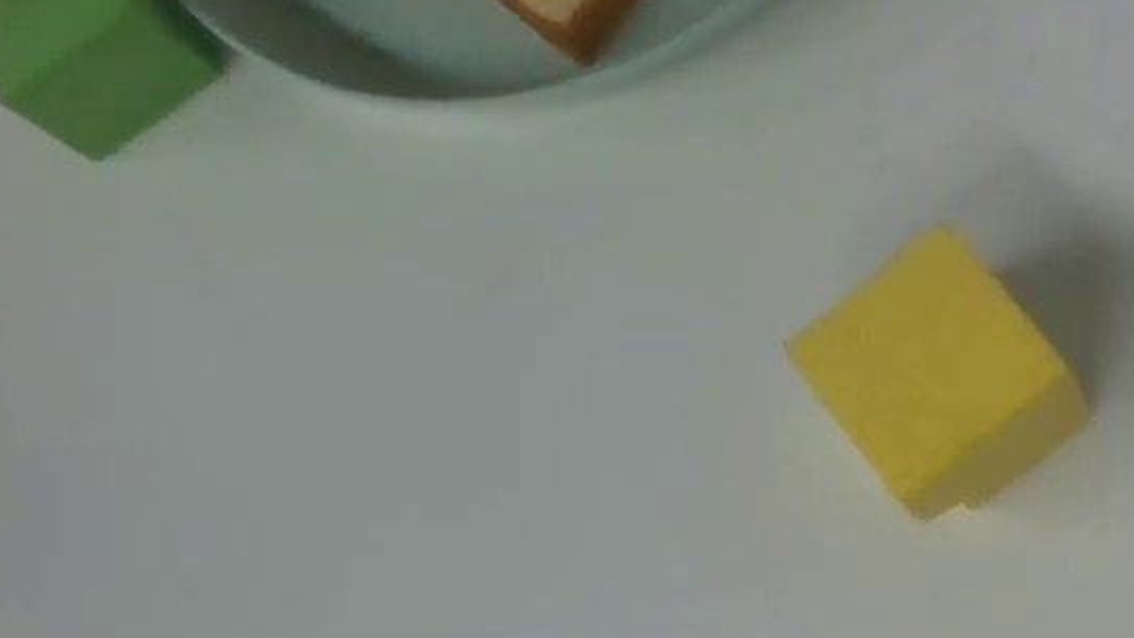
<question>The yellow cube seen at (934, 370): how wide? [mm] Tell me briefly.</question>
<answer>Best guess: 34 millimeters.</answer>
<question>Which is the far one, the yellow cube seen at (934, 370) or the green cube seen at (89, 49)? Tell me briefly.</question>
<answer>It would be the green cube.</answer>
